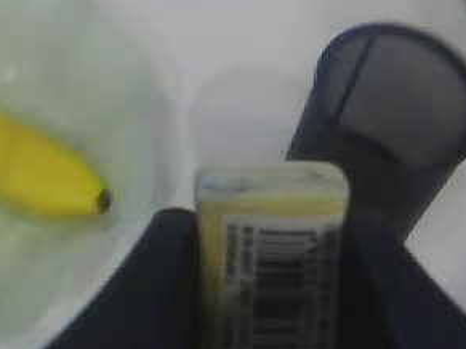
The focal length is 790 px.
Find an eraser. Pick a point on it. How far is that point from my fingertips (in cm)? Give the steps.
Where the fingertips would meet: pixel (268, 267), depth ≈ 12.0 cm
Eraser: pixel (269, 276), depth ≈ 11.0 cm
Forward = object depth - fingertip depth = 11.0 - 12.0 = -1.0 cm
Right of the fingertips ≈ 0.0 cm
Down from the fingertips ≈ -0.1 cm
Total distance = √(forward² + right² + down²) = √((-1.0)² + 0.0² + (-0.1)²) = 1.0 cm
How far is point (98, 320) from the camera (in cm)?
8.6
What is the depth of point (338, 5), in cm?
52.6
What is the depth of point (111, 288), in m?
0.093
